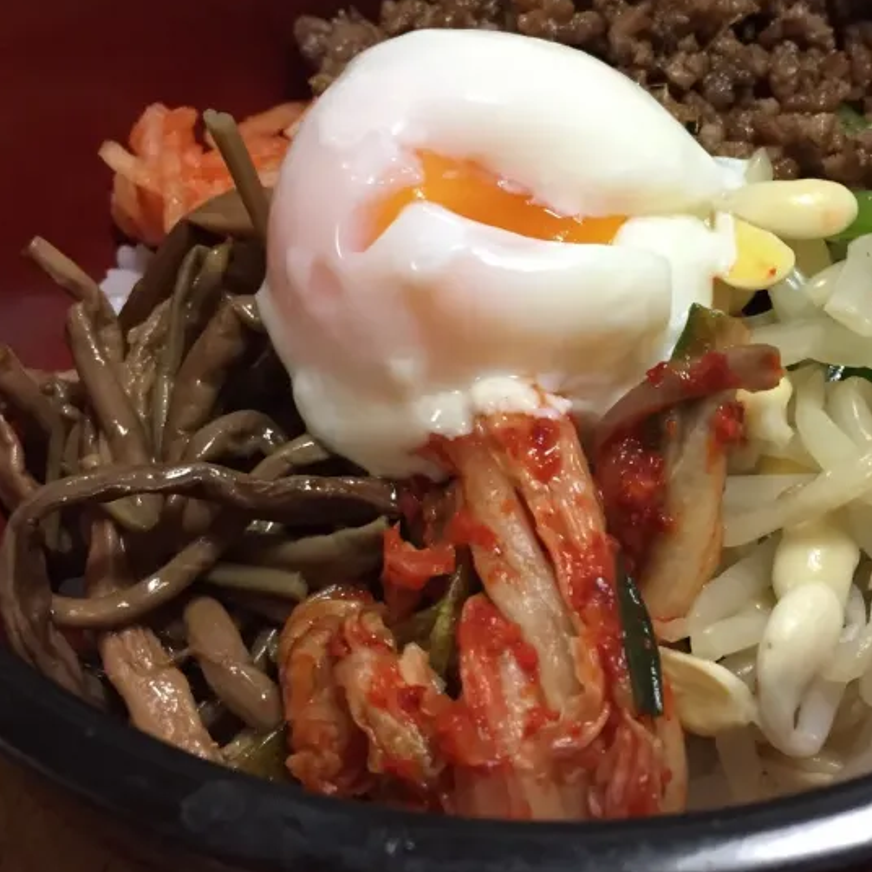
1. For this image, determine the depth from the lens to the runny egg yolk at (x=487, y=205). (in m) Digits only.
0.21
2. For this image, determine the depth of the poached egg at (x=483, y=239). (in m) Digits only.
0.20
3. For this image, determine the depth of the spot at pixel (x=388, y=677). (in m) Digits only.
0.19
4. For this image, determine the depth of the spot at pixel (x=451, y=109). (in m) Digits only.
0.21
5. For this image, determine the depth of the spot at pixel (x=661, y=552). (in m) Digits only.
0.20
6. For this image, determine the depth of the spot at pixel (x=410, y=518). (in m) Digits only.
0.21
